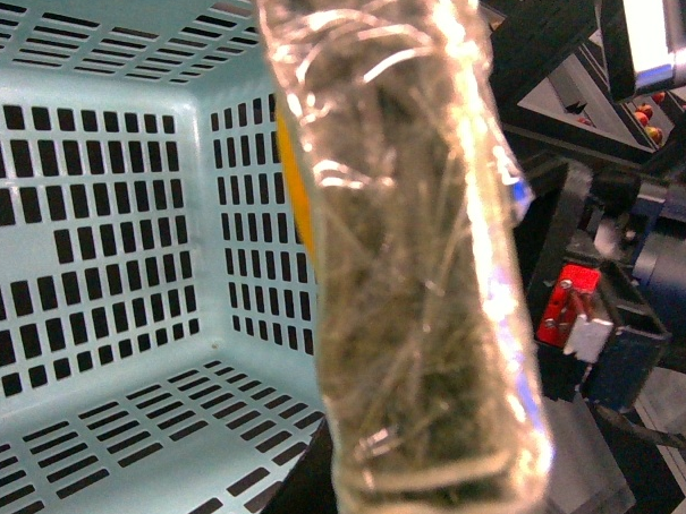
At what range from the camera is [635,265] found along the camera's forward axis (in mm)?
133

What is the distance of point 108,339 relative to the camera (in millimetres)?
301

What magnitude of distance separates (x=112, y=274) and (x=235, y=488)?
0.17m

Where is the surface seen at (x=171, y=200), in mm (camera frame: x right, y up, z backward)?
(-125, 42, -324)

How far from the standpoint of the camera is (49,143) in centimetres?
26.8

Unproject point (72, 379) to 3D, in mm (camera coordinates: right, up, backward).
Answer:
(-178, -81, -289)

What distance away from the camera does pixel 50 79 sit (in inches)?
10.36

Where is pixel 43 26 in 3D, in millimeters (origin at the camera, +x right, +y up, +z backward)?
(-140, 107, -205)

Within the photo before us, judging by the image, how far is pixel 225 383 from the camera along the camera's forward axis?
313 mm

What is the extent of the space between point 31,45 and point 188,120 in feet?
0.36

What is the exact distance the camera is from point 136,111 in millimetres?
300

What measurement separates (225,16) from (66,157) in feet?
0.46

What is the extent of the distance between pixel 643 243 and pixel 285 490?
0.12 m

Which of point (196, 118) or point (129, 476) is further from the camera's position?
point (196, 118)

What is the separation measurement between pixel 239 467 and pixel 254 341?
111 mm

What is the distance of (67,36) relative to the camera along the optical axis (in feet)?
0.71

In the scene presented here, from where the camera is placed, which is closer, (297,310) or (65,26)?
(65,26)

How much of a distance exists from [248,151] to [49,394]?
0.20 meters

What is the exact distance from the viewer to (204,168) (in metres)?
0.33

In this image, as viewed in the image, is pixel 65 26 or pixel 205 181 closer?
pixel 65 26

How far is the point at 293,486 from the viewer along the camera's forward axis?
77mm
